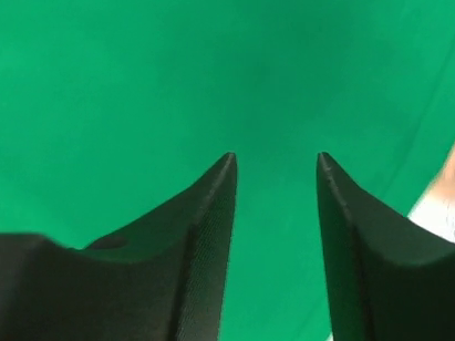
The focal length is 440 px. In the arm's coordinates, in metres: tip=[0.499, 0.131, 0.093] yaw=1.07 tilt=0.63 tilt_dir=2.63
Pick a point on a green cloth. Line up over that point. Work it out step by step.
Green cloth: at (150, 4)
Going straight down, the gripper lands at: (276, 106)
Gap right in the image ≈ -0.061 m
Gap up in the image ≈ 0.052 m
Image right, in the arm's axes = (cos(yaw), sin(yaw)) = (cos(1.07), sin(1.07)) = (0.480, 0.877)
Image up, in the arm's axes = (-sin(yaw), cos(yaw)) = (-0.877, 0.480)
Move = gap right × image right + gap up × image up = -0.061 × (0.480, 0.877) + 0.052 × (-0.877, 0.480) = (-0.075, -0.029) m
New position = tip + move = (0.499, 0.131) + (-0.075, -0.029) = (0.424, 0.102) m
Length of the move = √((-0.075)² + (-0.029)²) = 0.080 m
Lined up already (within 0.02 m)? 0.080 ≥ 0.02, so no
